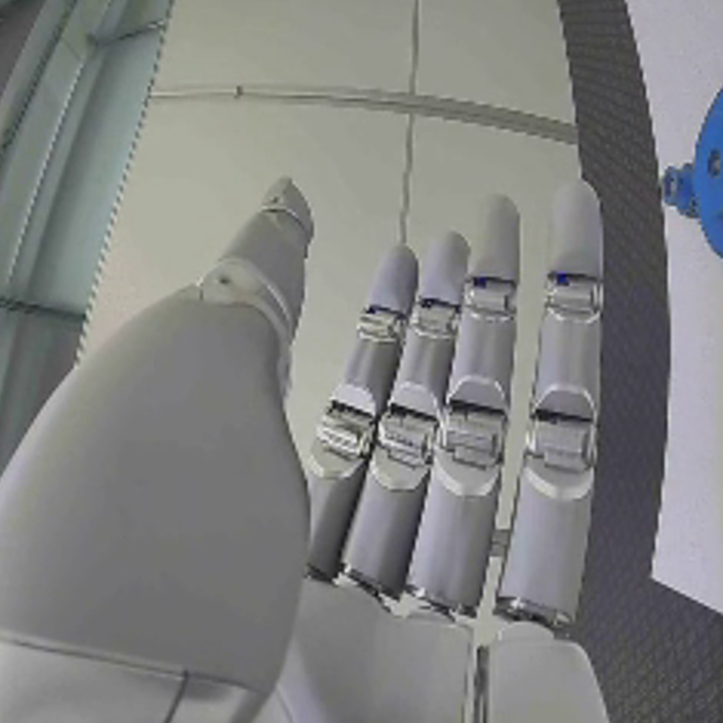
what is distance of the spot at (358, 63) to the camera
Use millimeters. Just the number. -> 1082
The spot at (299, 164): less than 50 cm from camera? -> nope
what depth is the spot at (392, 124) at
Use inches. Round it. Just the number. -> 41
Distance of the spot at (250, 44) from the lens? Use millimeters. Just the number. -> 1125
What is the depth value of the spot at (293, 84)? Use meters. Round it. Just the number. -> 1.09
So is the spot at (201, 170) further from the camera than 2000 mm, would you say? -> nope
